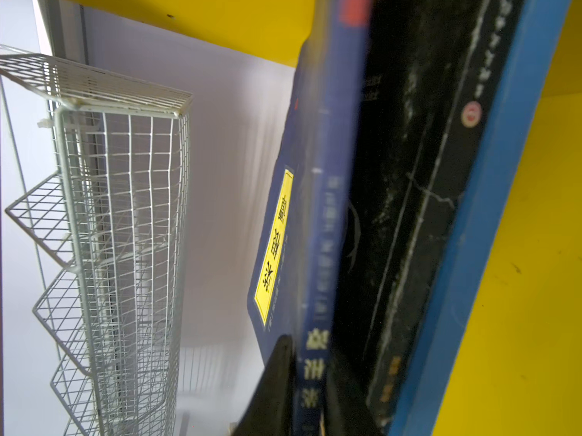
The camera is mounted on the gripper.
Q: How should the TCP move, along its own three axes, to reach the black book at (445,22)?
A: 42 millimeters right, then 97 millimeters up, then 28 millimeters forward.
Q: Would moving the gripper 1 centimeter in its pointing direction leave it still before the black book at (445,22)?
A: Yes.
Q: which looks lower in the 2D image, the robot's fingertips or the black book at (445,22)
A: The robot's fingertips.
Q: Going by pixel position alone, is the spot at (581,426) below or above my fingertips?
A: Below.
